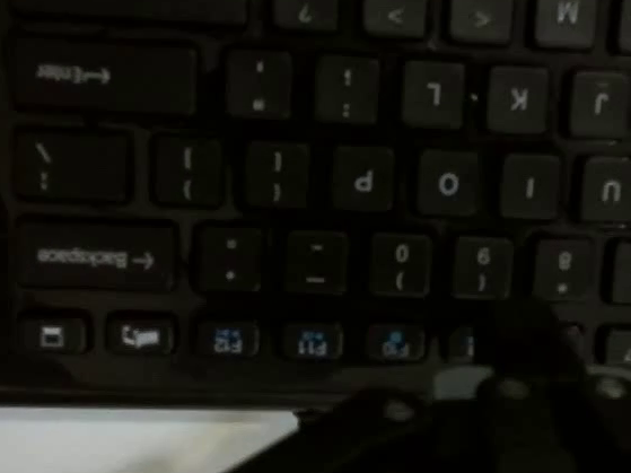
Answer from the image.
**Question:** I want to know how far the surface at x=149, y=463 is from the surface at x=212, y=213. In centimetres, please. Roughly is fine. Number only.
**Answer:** 8

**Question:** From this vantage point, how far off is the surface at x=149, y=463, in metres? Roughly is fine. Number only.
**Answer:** 0.22

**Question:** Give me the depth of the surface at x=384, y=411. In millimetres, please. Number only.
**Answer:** 118

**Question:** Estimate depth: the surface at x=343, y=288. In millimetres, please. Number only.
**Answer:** 186

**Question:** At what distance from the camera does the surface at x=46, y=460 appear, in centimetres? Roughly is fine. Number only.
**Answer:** 22

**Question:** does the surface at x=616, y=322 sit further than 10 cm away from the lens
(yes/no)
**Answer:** Yes

